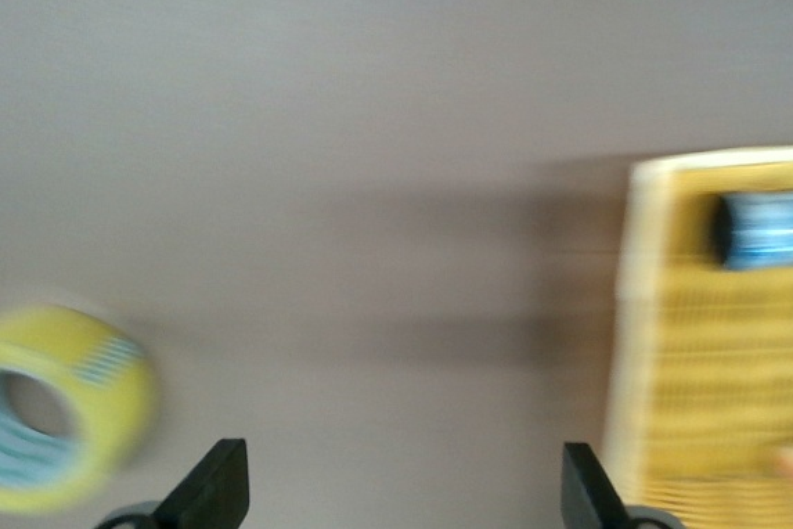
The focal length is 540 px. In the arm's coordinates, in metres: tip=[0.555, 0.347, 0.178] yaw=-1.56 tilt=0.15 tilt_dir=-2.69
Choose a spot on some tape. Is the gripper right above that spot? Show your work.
Tape: pixel (93, 367)
Where the gripper would land: (406, 280)
Gap right in the image: about -0.186 m
Gap up in the image: about -0.040 m
Image right, in the arm's axes = (cos(yaw), sin(yaw)) = (cos(-1.56), sin(-1.56)) = (0.011, -1.000)
Image up, in the arm's axes = (-sin(yaw), cos(yaw)) = (1.000, 0.011)
Move = gap right * image right + gap up * image up = -0.186 * (0.011, -1.000) + (-0.040) * (1.000, 0.011) = (-0.042, 0.186) m
Goal = tip + move = (0.555, 0.347) + (-0.042, 0.186) = (0.513, 0.533) m
Distance to move = sqrt((-0.042)^2 + 0.186^2) = 0.191 m
Lined up (within 0.02 m)? 0.191 >= 0.02, so no
